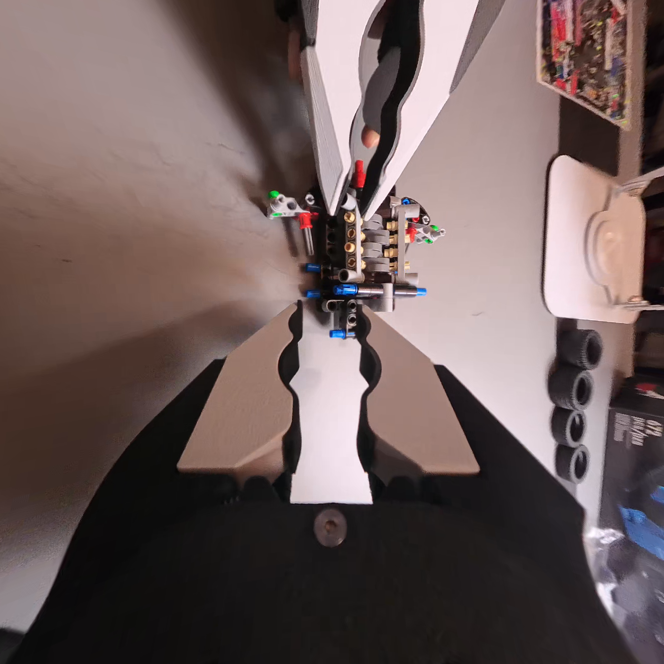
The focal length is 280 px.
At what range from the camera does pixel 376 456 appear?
0.238 ft

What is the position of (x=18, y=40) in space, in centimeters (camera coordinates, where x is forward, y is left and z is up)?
(11.8, 13.3, 12.4)

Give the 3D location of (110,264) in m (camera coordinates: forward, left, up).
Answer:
(0.133, 0.106, 0.032)

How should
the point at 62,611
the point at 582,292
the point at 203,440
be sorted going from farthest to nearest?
1. the point at 582,292
2. the point at 203,440
3. the point at 62,611

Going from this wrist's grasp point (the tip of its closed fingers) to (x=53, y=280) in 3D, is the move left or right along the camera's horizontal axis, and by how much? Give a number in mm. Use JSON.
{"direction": "left", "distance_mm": 125}

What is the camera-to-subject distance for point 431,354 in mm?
224

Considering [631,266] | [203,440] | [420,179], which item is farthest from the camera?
[631,266]

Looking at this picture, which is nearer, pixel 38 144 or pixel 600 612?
pixel 600 612

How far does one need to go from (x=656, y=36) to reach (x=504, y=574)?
241.2 centimetres

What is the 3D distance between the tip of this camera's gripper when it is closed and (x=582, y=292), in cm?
32.8

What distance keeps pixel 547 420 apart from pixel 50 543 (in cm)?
39.7

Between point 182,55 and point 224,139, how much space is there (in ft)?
0.139

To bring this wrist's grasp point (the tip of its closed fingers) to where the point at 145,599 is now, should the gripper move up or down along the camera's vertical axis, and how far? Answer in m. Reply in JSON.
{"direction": "down", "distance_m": 0.054}

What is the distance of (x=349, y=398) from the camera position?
0.192 m

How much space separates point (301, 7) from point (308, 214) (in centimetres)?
7.7

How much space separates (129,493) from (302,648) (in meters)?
0.044

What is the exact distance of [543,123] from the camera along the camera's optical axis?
281 millimetres

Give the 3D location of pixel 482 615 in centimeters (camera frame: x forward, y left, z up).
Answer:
(4.0, -2.2, -4.1)

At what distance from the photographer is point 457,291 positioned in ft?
0.772

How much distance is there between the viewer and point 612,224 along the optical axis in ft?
1.055

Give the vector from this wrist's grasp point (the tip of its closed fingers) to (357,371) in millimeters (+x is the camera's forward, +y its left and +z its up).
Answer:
(42, -18, -42)

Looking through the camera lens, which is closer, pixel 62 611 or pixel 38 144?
pixel 62 611

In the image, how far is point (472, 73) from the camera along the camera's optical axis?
236 millimetres

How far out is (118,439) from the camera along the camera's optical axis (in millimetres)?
136

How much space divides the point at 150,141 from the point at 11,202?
6.4 centimetres

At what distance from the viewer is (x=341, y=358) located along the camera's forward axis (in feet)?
0.618

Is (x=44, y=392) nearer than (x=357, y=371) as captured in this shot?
Yes
